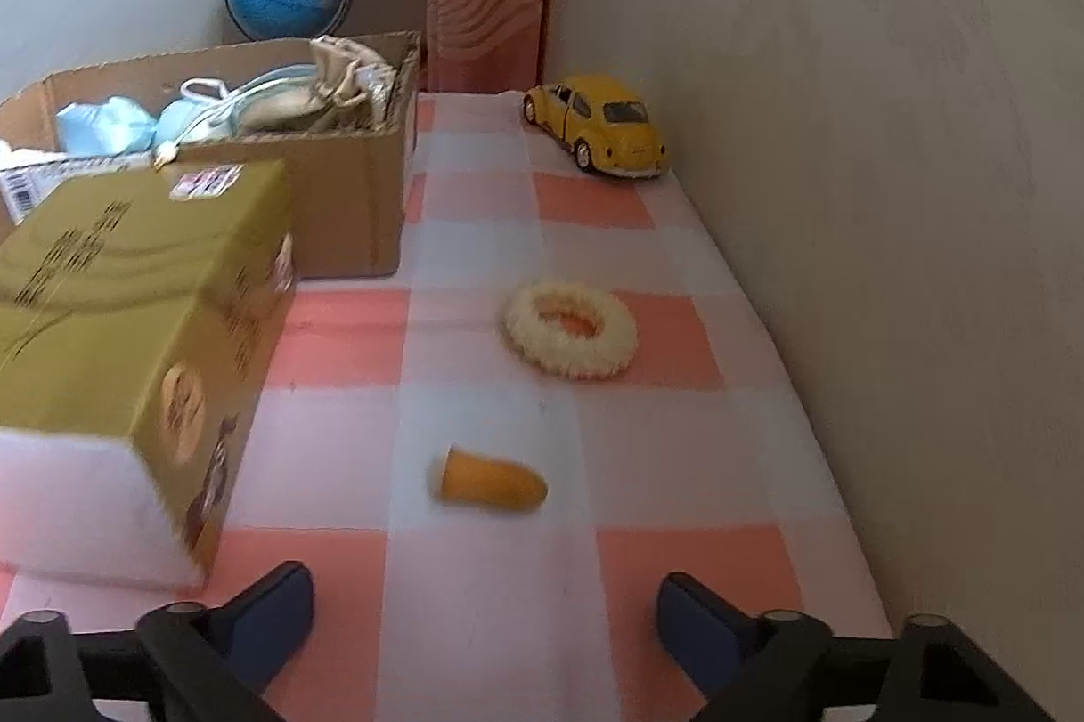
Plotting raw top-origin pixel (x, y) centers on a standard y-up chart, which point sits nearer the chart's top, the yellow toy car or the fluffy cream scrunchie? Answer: the fluffy cream scrunchie
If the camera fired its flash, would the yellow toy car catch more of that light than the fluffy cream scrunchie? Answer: no
